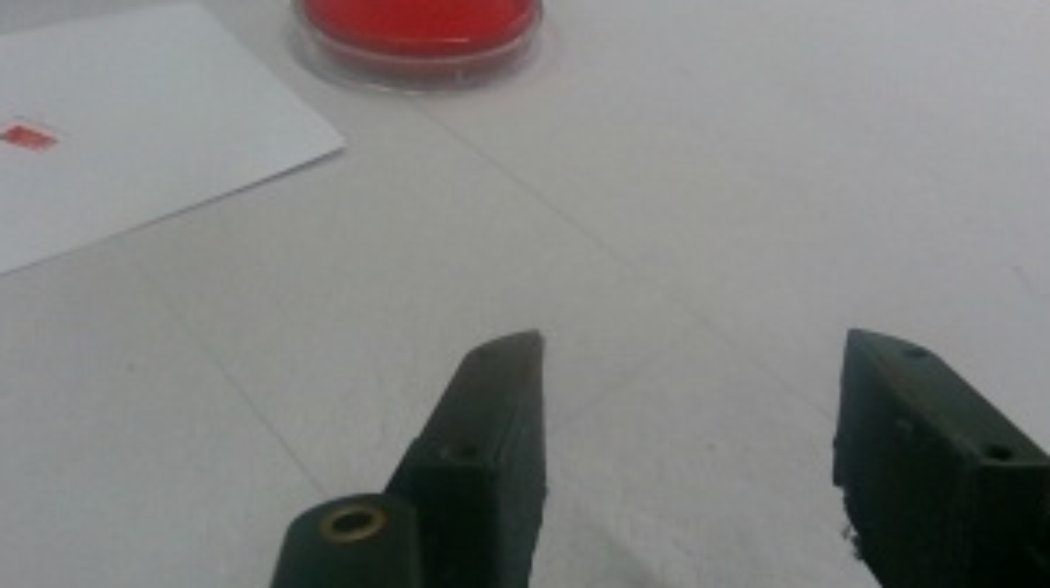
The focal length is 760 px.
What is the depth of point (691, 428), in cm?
16.4
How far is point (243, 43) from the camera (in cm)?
24.3
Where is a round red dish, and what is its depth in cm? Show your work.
Pixel: (411, 8)
Edges: (299, 8), (540, 8)
Size in the image = 540 - 299 = 241 px
True size ≈ 7.5 cm
Depth = focal length × true size / size in the image = 760 × 7.5 / 241 = 23.7 cm
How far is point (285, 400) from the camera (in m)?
0.16
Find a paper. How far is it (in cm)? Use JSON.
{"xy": [78, 127], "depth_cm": 20.5}
